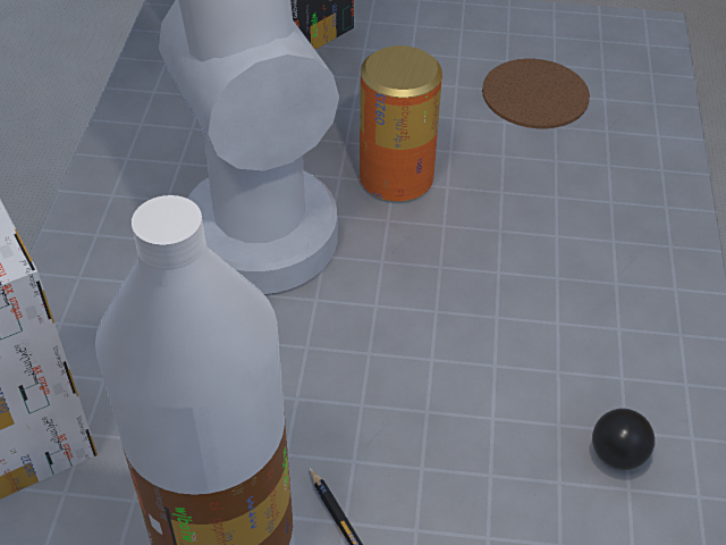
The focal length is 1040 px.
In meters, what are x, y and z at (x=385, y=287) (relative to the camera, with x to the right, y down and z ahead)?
(0.018, 0.012, 0.843)

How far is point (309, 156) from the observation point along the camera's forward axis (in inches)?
37.33

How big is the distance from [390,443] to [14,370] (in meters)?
0.262

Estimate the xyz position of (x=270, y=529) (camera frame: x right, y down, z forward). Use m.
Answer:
(-0.053, 0.148, 0.602)

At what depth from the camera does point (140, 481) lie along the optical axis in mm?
556

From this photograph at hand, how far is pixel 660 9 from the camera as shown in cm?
254.4

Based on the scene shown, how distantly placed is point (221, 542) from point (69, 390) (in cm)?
16.2

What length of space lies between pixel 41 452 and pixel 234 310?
0.286 meters

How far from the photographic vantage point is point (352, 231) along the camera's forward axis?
0.885 metres

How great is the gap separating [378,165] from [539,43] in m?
0.291

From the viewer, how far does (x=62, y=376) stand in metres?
0.662

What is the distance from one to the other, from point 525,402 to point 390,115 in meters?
0.251

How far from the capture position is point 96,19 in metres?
2.480

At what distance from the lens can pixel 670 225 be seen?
89.4 cm

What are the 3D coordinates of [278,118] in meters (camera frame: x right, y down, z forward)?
(-0.058, -0.106, 0.721)

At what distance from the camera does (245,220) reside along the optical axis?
0.808m

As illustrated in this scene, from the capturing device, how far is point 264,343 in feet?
1.642

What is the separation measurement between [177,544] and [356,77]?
0.566 meters
